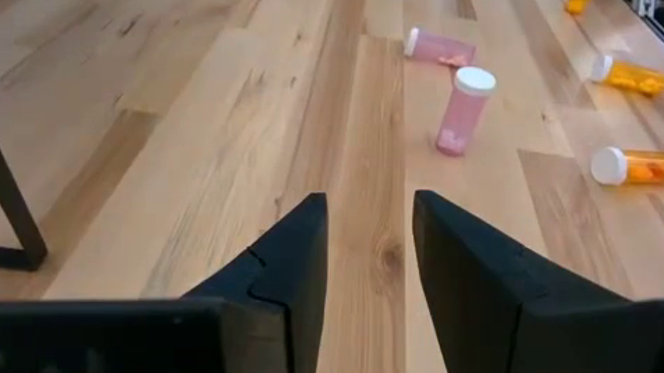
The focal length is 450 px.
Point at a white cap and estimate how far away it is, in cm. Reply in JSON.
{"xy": [607, 162], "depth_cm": 32.0}
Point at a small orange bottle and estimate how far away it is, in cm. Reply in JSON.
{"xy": [613, 73], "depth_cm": 43.4}
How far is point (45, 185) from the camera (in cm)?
26.3
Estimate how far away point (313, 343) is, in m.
0.081
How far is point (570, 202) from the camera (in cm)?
30.8
